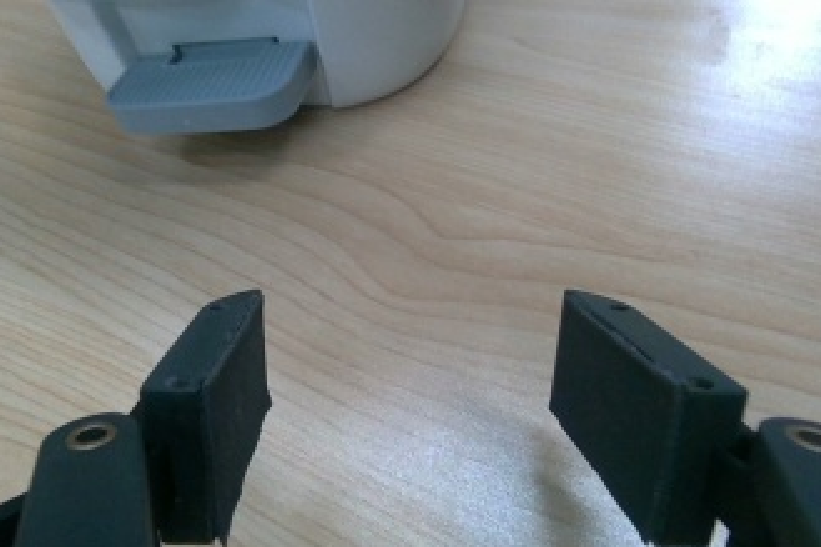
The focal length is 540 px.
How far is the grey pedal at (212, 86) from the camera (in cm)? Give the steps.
True span ≈ 6.9 cm
Opposite edges: (108, 94), (309, 80)
Span in the image = √((309 - 108)² + (94 - 80)²) = 201 px
Depth = focal length · true span / span in the image = 540 · 6.9 / 201 = 18.5 cm
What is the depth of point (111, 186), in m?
0.203
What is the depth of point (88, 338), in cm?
16.0
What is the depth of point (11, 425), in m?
0.146
